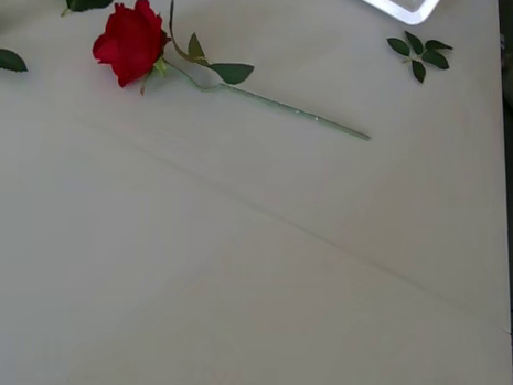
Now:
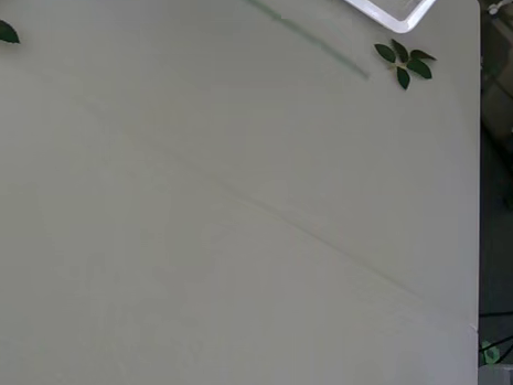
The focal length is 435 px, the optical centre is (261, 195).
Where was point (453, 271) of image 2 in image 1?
[482, 271]
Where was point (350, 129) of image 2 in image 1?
[366, 130]
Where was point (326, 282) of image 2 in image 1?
[348, 292]
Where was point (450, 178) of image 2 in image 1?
[474, 172]
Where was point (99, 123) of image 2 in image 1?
[111, 145]
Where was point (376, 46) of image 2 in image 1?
[389, 41]
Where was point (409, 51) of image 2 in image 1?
[424, 42]
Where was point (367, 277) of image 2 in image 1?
[391, 283]
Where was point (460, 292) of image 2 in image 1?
[490, 293]
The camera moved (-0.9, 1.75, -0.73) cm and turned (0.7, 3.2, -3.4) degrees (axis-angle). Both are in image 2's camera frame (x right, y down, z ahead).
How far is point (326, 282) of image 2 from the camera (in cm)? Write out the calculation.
Same point in image 1: (348, 292)
Lens distortion: small
Without the rotation = (348, 292) rotated by (-0.7, -3.2, 3.4) degrees = (317, 301)
Disparity in y = 301 - 282 = 19 px
Pixels from centre = 301 - 195 = 106 px
Depth = (focal length * move down - pixels from centre * move ahead) / disparity = (435 * 1.75 - 106 * (-0.73)) / 19 = (761.25 - (-77.38)) / 19 = 838.63 / 19 = 44.1 cm
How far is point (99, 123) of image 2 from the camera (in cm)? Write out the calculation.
Same point in image 1: (111, 145)
Lens distortion: small
Without the rotation = (111, 145) rotated by (-0.7, -3.2, 3.4) degrees = (87, 140)
Disparity in y = 140 - 123 = 17 px
Pixels from centre = 140 - 195 = -55 px
Depth = (focal length * move down - pixels from centre * move ahead) / disparity = (435 * 1.75 - (-55) * (-0.73)) / 17 = (761.25 - 40.15) / 17 = 721.1 / 17 = 42.4 cm
